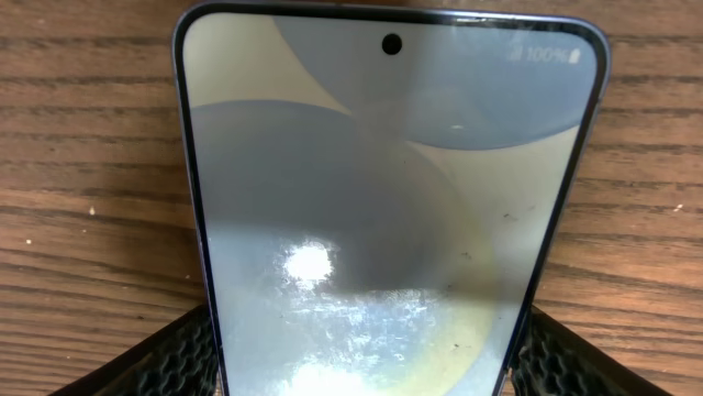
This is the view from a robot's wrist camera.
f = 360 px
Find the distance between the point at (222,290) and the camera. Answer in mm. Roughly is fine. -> Approximately 81 mm.
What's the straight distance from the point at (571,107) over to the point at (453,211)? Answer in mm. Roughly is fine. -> Around 28 mm.
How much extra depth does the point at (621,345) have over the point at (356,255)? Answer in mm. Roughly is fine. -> Around 25 mm, I think.
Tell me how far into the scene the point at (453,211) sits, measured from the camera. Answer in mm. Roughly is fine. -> It's 71 mm away.
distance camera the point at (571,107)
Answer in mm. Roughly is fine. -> Roughly 62 mm.
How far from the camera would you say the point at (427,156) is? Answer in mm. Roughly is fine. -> Depth: 66 mm.
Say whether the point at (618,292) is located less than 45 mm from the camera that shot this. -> Nope.
